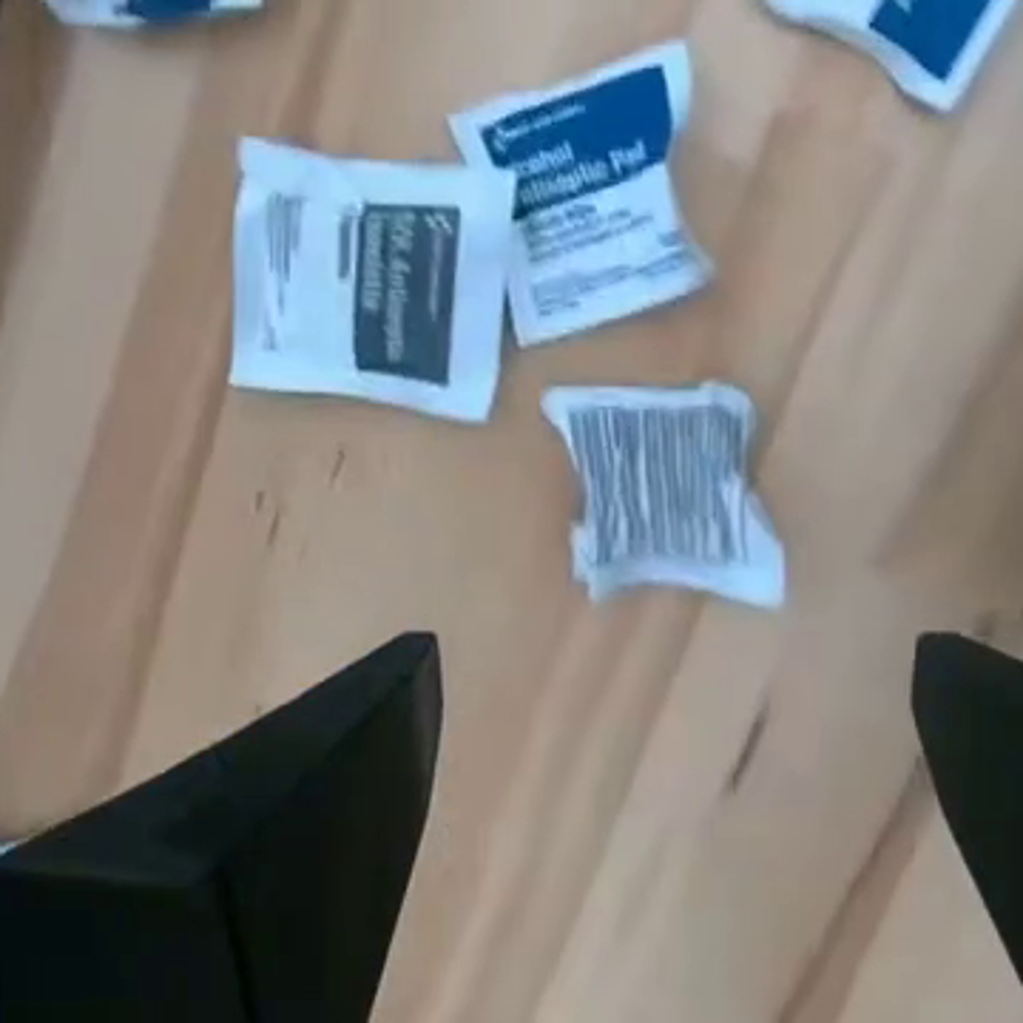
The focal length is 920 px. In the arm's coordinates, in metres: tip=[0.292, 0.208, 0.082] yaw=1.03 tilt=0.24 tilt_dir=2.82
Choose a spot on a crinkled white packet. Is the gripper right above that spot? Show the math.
Crinkled white packet: at (674, 529)
Going straight down, the gripper lands at: (675, 561)
Offset right in the image ≈ 0.000 m
Offset up in the image ≈ 0.008 m
Image right, in the arm's axes = (cos(yaw), sin(yaw)) = (cos(1.03), sin(1.03)) = (0.515, 0.857)
Image up, in the arm's axes = (-sin(yaw), cos(yaw)) = (-0.857, 0.515)
Move = offset right × image right + offset up × image up = 0.000 × (0.515, 0.857) + 0.008 × (-0.857, 0.515) = (-0.007, 0.004) m
New position = tip + move = (0.292, 0.208) + (-0.007, 0.004) = (0.285, 0.212) m
Distance to move = √((-0.007)² + 0.004²) = 0.008 m
Lined up (within 0.02 m)? 0.008 < 0.02, so yes
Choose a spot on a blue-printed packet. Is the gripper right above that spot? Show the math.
Blue-printed packet: at (612, 260)
Going straight down, the gripper lands at: (675, 561)
Offset right in the image ≈ -0.013 m
Offset up in the image ≈ 0.063 m
Image right, in the arm's axes = (cos(yaw), sin(yaw)) = (cos(1.03), sin(1.03)) = (0.515, 0.857)
Image up, in the arm's axes = (-sin(yaw), cos(yaw)) = (-0.857, 0.515)
Move = offset right × image right + offset up × image up = -0.013 × (0.515, 0.857) + 0.063 × (-0.857, 0.515) = (-0.061, 0.021) m
New position = tip + move = (0.292, 0.208) + (-0.061, 0.021) = (0.231, 0.229) m
Distance to move = √((-0.061)² + 0.021²) = 0.065 m
Lined up (within 0.02 m)? 0.065 ≥ 0.02, so no
